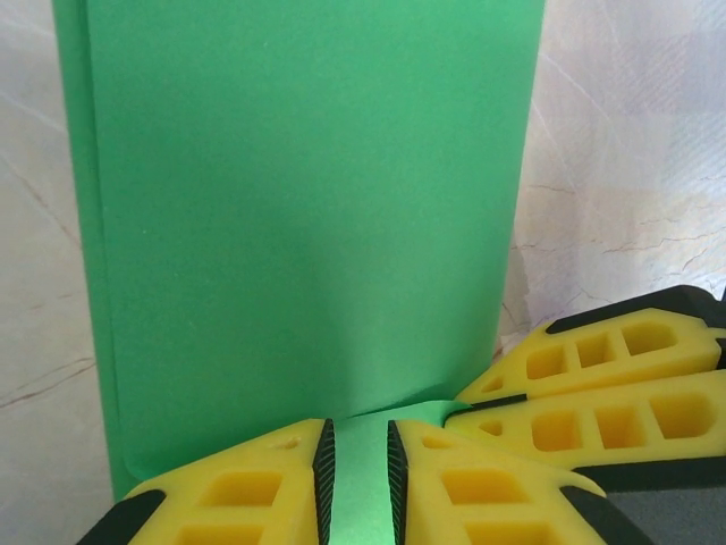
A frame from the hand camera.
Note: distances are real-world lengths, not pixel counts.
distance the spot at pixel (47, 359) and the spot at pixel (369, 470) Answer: 7.4 cm
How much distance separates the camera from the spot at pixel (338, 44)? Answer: 7.9 cm
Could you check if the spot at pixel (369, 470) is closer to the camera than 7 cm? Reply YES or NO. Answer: NO
